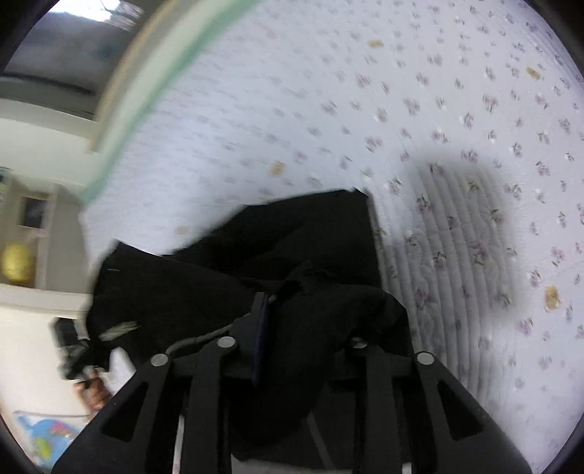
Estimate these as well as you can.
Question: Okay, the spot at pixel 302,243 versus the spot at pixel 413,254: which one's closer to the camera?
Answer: spot at pixel 413,254

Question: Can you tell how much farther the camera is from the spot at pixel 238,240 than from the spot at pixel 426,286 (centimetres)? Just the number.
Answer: 10.4

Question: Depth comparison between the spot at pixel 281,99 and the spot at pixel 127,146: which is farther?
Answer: spot at pixel 127,146

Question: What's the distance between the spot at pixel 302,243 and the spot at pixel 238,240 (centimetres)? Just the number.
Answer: 8.9

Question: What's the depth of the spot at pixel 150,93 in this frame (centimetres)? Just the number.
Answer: 54.7

